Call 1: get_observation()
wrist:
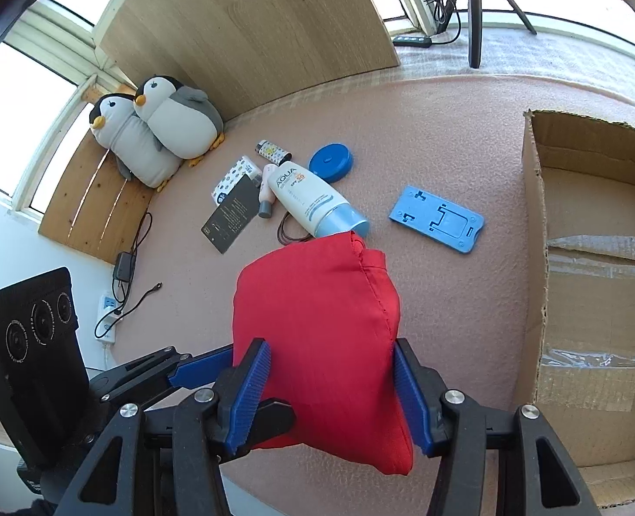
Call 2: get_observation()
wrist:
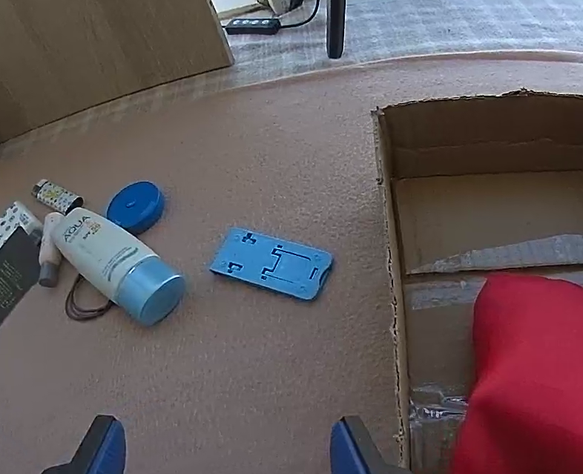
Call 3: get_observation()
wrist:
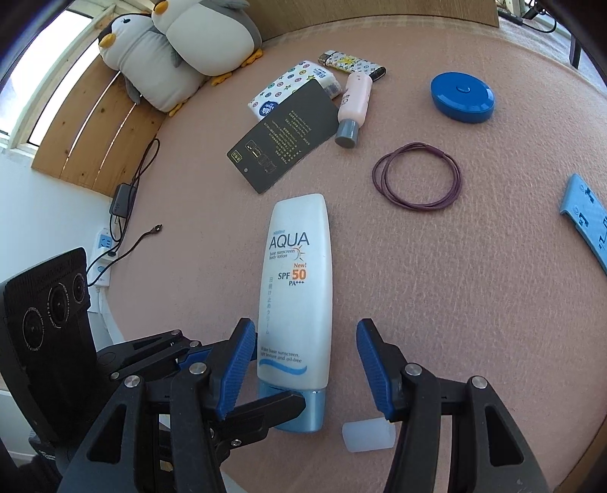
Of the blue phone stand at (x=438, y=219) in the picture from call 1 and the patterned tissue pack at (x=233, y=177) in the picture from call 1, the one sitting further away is the patterned tissue pack.
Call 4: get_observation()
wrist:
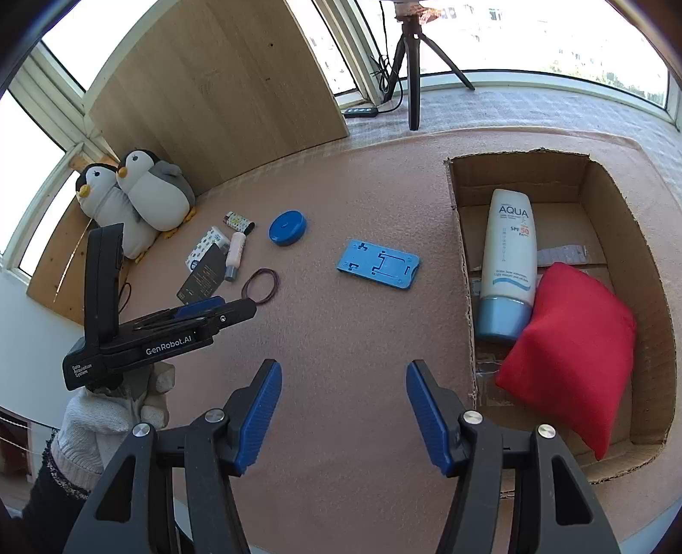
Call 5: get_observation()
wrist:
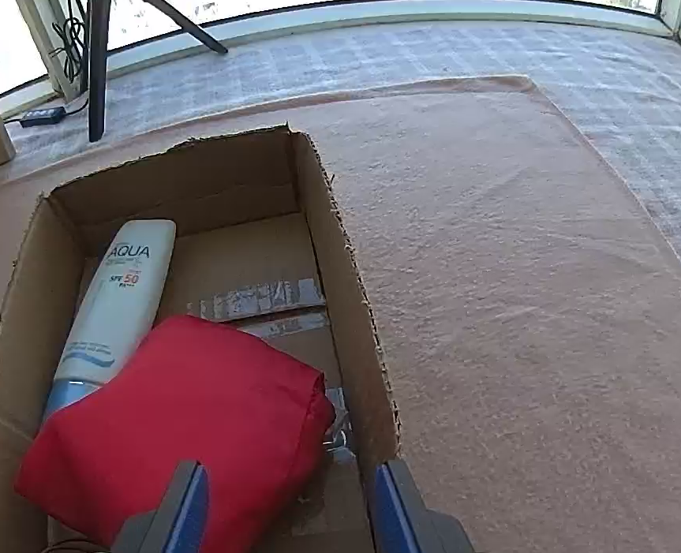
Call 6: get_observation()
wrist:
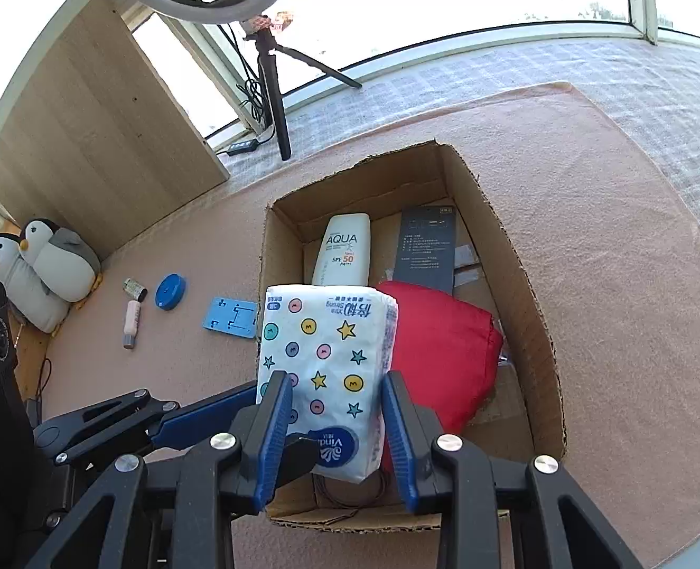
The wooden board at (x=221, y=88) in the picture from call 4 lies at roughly 34.0 cm from the camera.
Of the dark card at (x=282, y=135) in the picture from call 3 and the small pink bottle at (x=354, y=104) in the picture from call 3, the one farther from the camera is the dark card.
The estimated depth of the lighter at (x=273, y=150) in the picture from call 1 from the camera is 34.6 cm.
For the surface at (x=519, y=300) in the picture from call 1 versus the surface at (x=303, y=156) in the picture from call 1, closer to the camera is the surface at (x=519, y=300) in the picture from call 1.
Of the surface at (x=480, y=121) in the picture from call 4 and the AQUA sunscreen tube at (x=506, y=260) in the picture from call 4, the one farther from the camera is the surface at (x=480, y=121) in the picture from call 4.
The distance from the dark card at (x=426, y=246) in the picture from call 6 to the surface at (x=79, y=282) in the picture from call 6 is 63.8 cm.
